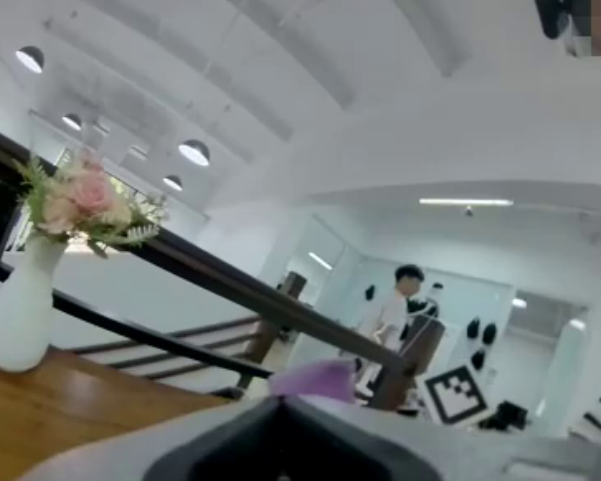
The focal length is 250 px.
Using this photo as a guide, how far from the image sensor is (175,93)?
13.530ft

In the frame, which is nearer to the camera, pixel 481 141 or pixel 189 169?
pixel 481 141

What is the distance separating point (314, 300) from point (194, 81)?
4.537m

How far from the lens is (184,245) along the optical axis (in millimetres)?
538

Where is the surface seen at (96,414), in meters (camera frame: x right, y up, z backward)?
(-0.350, -0.294, -0.282)

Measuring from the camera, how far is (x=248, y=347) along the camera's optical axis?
224.4 centimetres

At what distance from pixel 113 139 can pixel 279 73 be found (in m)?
3.945

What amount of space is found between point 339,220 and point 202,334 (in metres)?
3.384

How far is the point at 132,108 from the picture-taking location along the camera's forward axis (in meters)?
4.341

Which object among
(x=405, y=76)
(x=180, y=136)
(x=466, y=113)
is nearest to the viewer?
(x=466, y=113)

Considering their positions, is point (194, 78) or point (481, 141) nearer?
point (481, 141)

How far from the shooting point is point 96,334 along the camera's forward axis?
130.3 cm

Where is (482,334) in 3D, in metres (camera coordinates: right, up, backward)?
(2.672, -1.260, -3.080)

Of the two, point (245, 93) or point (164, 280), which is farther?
point (245, 93)

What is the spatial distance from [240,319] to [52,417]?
211.1cm

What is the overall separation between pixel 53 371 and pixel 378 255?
4.891 metres

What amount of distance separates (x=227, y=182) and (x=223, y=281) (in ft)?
17.636

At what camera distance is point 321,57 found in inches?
123.62

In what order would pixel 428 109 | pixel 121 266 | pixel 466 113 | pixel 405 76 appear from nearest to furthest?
pixel 121 266, pixel 466 113, pixel 428 109, pixel 405 76

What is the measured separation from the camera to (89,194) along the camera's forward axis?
24.0 centimetres

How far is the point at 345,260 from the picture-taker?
192.51 inches

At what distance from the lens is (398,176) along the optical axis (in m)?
2.176

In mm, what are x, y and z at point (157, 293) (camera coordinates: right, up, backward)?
(-1137, -403, -1758)
